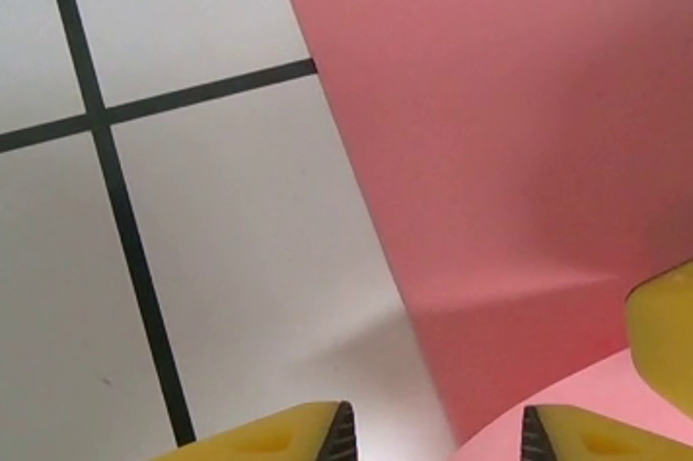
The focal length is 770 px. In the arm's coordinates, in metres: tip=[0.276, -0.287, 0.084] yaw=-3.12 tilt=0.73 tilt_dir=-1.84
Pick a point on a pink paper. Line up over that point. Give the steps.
Pink paper: at (573, 80)
Where the gripper would land: (349, 395)
Error right in the image ~ 0.045 m
Error up in the image ~ 0.068 m
Image right, in the arm's axes = (cos(yaw), sin(yaw)) = (cos(-3.12), sin(-3.12)) = (-1.000, -0.022)
Image up, in the arm's axes = (-sin(yaw), cos(yaw)) = (0.022, -1.000)
Move = error right * image right + error up * image up = 0.045 * (-1.000, -0.022) + 0.068 * (0.022, -1.000) = (-0.044, -0.069) m
New position = tip + move = (0.276, -0.287) + (-0.044, -0.069) = (0.232, -0.356) m
Distance to move = sqrt((-0.044)**2 + (-0.069)**2) = 0.082 m
Lined up before the move (within 0.02 m)? 0.082 >= 0.02, so no
